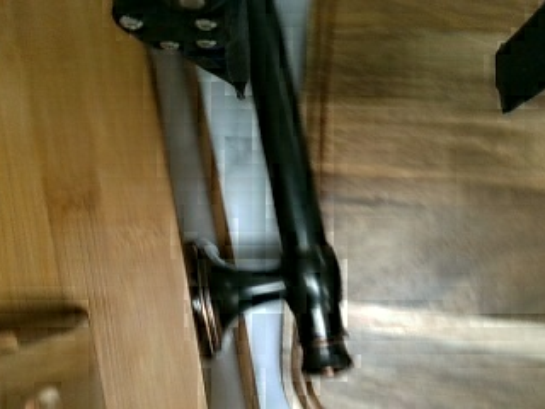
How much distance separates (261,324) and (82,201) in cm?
14.6

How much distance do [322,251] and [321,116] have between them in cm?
10.1

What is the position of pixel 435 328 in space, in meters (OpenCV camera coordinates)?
(0.090, 0.068, 0.294)

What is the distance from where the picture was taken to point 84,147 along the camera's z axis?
0.661 ft

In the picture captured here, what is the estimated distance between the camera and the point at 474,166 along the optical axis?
0.300 metres

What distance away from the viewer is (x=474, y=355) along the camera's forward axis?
11.47 inches

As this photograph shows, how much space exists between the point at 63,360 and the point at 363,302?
17.3cm

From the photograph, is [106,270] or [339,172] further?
[339,172]

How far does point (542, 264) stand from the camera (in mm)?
293

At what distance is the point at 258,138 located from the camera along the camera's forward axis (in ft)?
1.055

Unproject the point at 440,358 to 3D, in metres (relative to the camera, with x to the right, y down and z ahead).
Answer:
(0.092, 0.085, 0.292)

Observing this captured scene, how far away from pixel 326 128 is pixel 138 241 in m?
0.148

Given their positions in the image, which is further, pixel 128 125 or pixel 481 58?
pixel 481 58

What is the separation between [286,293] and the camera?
0.779 feet

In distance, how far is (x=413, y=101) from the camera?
30.5cm

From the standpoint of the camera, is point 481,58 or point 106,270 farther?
point 481,58

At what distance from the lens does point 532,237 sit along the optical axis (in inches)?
11.60

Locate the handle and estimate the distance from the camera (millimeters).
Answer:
(290, 171), 242 millimeters
